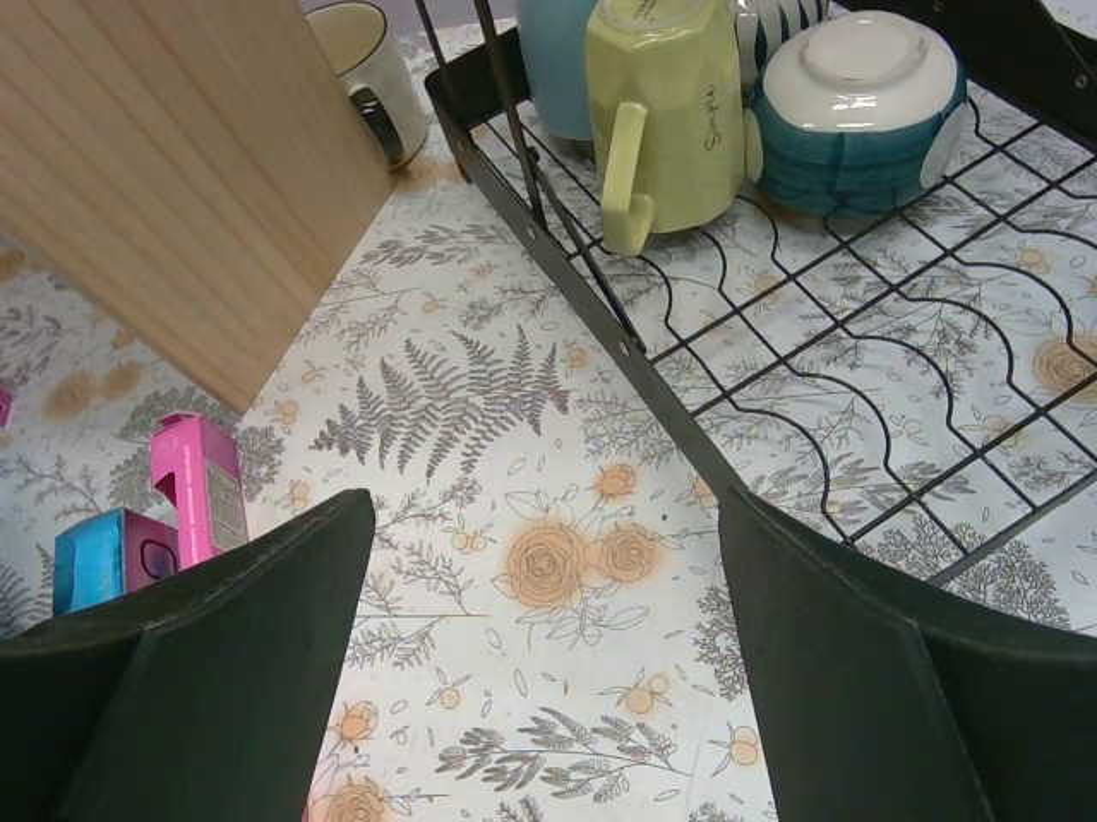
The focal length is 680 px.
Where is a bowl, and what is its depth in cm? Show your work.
Location: (859, 103)
Opposite edges: (748, 114), (965, 114)
Apparent size = 965 − 748 = 217 px
Physical size ≈ 10.6 cm
Distance from the camera = focal length × physical size ÷ apparent size = 680 × 10.6 ÷ 217 = 33.2 cm
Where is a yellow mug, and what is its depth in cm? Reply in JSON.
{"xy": [660, 55], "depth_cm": 30.2}
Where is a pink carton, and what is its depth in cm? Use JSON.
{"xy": [196, 466], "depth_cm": 36.3}
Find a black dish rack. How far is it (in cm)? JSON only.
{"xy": [904, 283], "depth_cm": 35.6}
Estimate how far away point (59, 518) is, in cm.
41.6
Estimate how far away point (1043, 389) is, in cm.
32.3
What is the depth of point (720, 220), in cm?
40.8
